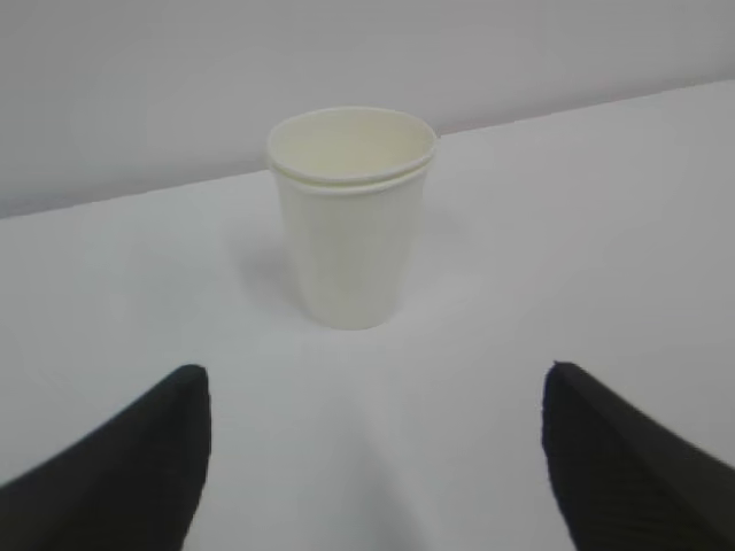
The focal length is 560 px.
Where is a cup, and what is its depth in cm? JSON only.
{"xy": [351, 216], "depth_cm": 22.4}
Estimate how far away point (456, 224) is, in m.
0.344
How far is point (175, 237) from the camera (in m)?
0.335
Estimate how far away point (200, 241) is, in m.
0.331
